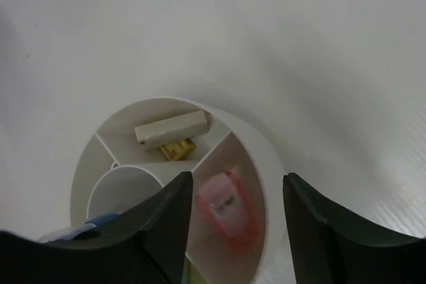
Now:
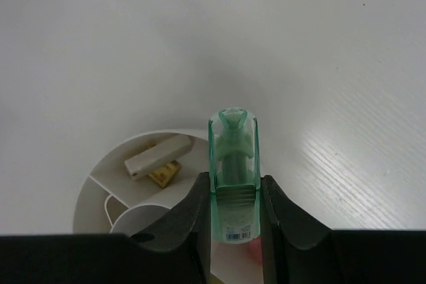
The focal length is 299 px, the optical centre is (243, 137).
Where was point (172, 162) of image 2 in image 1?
[185, 140]
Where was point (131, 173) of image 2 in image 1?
[138, 140]
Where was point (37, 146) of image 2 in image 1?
[77, 109]
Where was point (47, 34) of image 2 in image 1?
[105, 6]
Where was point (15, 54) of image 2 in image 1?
[76, 22]
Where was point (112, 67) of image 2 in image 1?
[154, 42]
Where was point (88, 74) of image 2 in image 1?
[132, 46]
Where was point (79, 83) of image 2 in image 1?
[123, 54]
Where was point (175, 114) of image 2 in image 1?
[204, 95]
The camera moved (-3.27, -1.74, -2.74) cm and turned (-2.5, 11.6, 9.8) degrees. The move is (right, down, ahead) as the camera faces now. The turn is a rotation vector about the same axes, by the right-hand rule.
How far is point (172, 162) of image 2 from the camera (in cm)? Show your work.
In image 1: (185, 140)
Lens distortion: small
Corrected for the turn = (185, 140) rotated by (2.5, -11.6, -9.8) degrees = (119, 143)
Shift in x = 119 - 172 = -53 px
Pixels from centre = 119 - 243 = -124 px
Depth = (focal length * move right - pixels from centre * move ahead) / shift = (299 * (-3.27) - (-124) * (-2.74)) / (-53) = (-977.73 - 339.76) / (-53) = -1317.49 / (-53) = 24.9 cm
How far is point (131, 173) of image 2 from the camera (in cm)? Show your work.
In image 1: (138, 140)
Lens distortion: small
Corrected for the turn = (138, 140) rotated by (2.5, -11.6, -9.8) degrees = (65, 152)
Shift in x = 65 - 131 = -66 px
Pixels from centre = 65 - 243 = -178 px
Depth = (focal length * move right - pixels from centre * move ahead) / shift = (299 * (-3.27) - (-178) * (-2.74)) / (-66) = (-977.73 - 487.72) / (-66) = -1465.45 / (-66) = 22.2 cm
